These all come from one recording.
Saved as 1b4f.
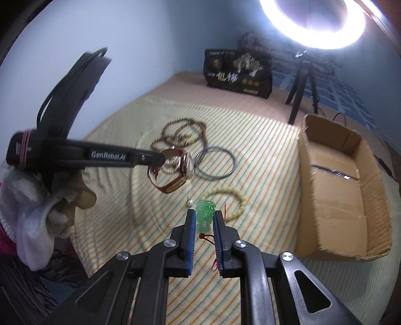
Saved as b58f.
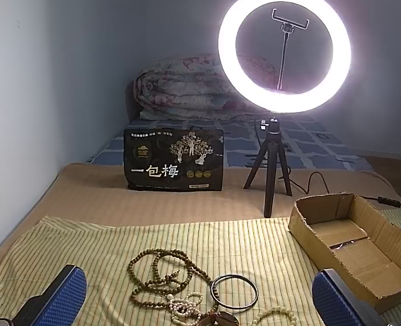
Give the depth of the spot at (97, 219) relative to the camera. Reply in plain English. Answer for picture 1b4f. The spot at (97, 219) sits about 8.9 in away.
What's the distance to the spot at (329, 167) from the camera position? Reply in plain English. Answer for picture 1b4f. Close to 8.8 in.
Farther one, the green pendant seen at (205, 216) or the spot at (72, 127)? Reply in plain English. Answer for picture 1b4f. The spot at (72, 127) sits farther back.
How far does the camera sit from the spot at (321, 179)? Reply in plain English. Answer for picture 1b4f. That's 8.4 in.
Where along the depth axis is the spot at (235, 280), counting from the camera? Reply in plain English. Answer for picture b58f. Depth: 15.6 in.
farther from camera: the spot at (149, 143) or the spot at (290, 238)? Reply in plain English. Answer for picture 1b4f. Probably the spot at (149, 143).
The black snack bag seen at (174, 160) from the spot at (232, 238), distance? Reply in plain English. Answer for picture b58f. Around 9.7 in.
